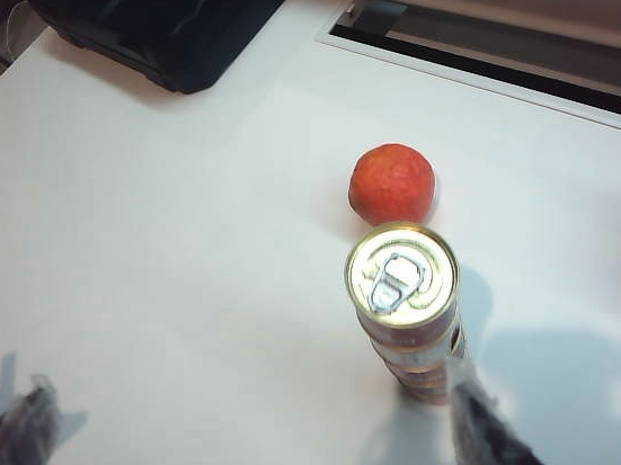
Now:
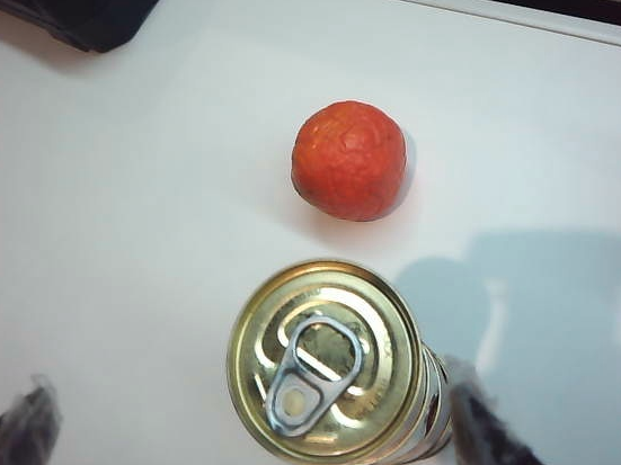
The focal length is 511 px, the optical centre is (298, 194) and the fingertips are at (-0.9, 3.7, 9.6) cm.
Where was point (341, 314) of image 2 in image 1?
[412, 254]
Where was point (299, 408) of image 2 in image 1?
[387, 300]
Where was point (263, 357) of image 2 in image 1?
[365, 274]
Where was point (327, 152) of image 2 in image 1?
[380, 177]
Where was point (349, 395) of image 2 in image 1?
[414, 296]
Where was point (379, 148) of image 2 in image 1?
[417, 178]
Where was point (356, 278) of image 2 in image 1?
[423, 235]
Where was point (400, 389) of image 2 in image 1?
[444, 294]
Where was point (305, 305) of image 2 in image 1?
[391, 248]
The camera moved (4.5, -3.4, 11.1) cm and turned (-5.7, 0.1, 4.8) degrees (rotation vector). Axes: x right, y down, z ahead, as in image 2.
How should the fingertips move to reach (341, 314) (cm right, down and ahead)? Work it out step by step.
Match in image 1: (412, 254)
Lens distortion: small
Corrected for the turn = (412, 254) rotated by (5.7, -0.1, -4.8) degrees = (413, 193)
Shift in y = 193 - 314 = -121 px
Pixels from centre = 193 - 194 = -1 px
Depth = (focal length * move down - pixels from centre * move ahead) / shift = (511 * (-3.4) - (-1) * 11.1) / (-121) = (-1737.4 - (-11.1)) / (-121) = -1726.3 / (-121) = 14.3 cm
Right of the camera = (x - centre x) * depth / focal length = (341 - 298) * 14.3 / 511 = 1.2 cm
Down from the camera = (y - centre y) * depth / focal length = (314 - 194) * 14.3 / 511 = 3.4 cm
Offset = (right, down, depth) - fingertips = (1.2, 3.4, 14.3) - (-0.9, 3.7, 9.6) = (2.1, -0.3, 4.7) cm
Would the fingertips close on that exact spot? no
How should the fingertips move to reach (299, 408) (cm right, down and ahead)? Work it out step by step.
Match in image 1: (387, 300)
Lens distortion: small
Corrected for the turn = (387, 300) rotated by (5.7, -0.1, -4.8) degrees = (391, 240)
Shift in y = 240 - 408 = -168 px
Pixels from centre = 240 - 194 = 46 px
Depth = (focal length * move down - pixels from centre * move ahead) / shift = (511 * (-3.4) - 46 * 11.1) / (-168) = (-1737.4 - 510.6) / (-168) = -2248 / (-168) = 13.4 cm
Right of the camera = (x - centre x) * depth / focal length = (299 - 298) * 13.4 / 511 = 0.0 cm
Down from the camera = (y - centre y) * depth / focal length = (408 - 194) * 13.4 / 511 = 5.6 cm
Offset = (right, down, depth) - fingertips = (0.0, 5.6, 13.4) - (-0.9, 3.7, 9.6) = (0.9, 1.9, 3.8) cm
Would the fingertips close on that exact spot? no
